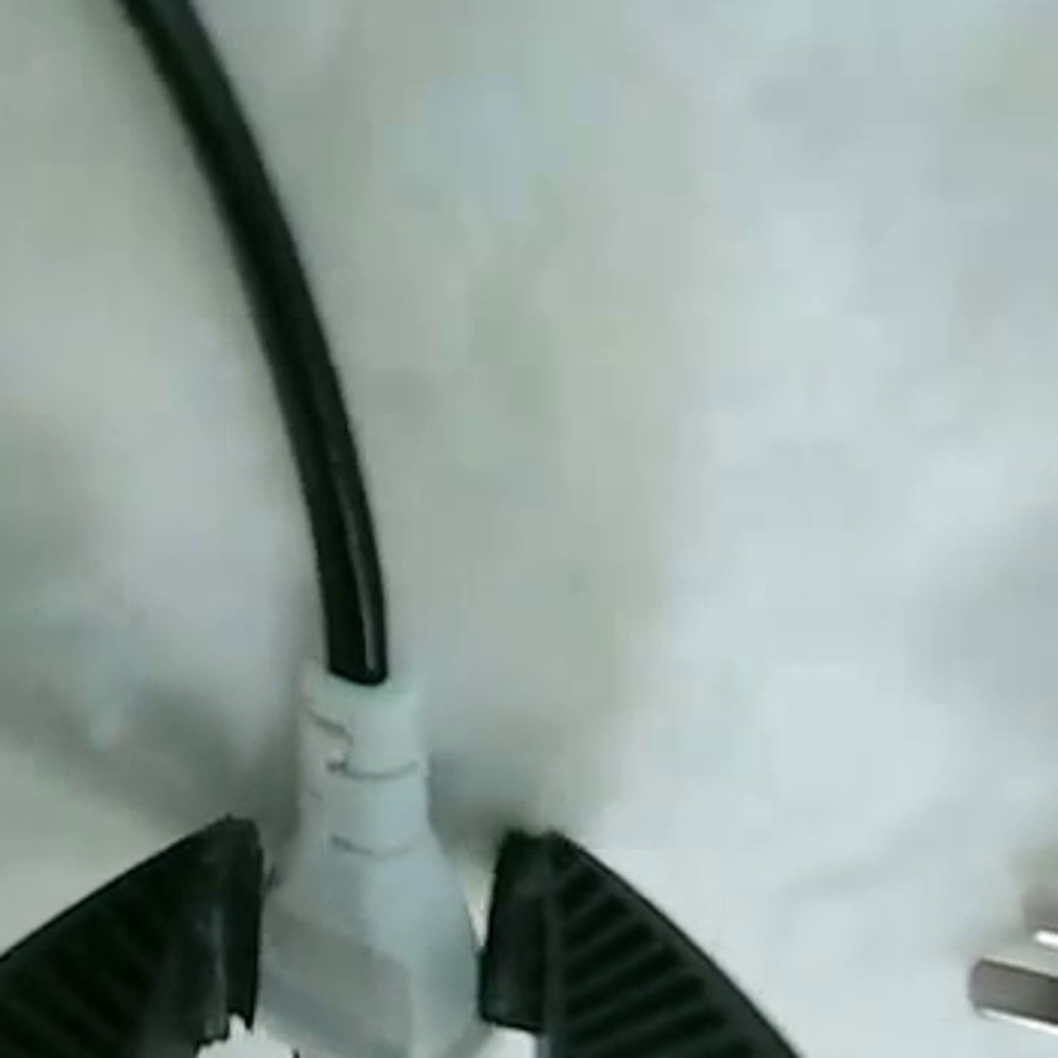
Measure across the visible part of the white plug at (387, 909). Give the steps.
Real size ≈ 1.8 cm
Endpoints: (263, 924), (464, 900)
Size in pixels = √((464 - 263)² + (924 - 900)²) = 202 px
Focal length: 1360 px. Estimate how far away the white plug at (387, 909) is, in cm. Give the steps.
Depth = focal length · real size / size in pixels = 1360 · 1.8 / 202 = 12.1 cm
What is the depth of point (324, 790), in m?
0.108
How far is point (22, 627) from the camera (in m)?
0.100
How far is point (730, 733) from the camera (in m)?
0.106
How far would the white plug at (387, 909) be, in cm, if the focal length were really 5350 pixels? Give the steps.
Depth = focal length · real size / size in pixels = 5350 · 1.8 / 202 = 47.7 cm
